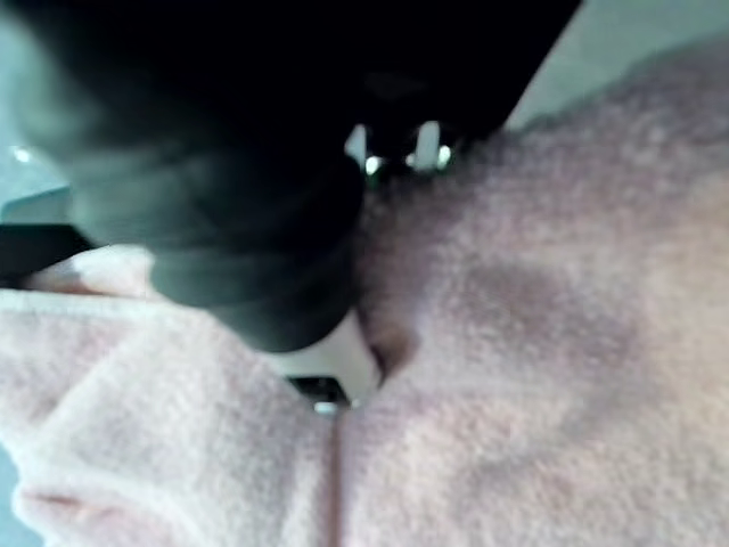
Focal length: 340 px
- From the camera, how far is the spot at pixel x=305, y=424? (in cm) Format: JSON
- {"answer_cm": 13.5}
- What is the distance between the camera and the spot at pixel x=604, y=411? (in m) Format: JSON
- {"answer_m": 0.131}
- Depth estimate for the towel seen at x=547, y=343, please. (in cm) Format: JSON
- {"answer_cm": 12.2}
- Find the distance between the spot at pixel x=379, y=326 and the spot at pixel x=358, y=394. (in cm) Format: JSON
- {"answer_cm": 2.5}
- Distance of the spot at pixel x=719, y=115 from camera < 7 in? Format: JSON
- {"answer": true}
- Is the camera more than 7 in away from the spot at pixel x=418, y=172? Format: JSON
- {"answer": false}
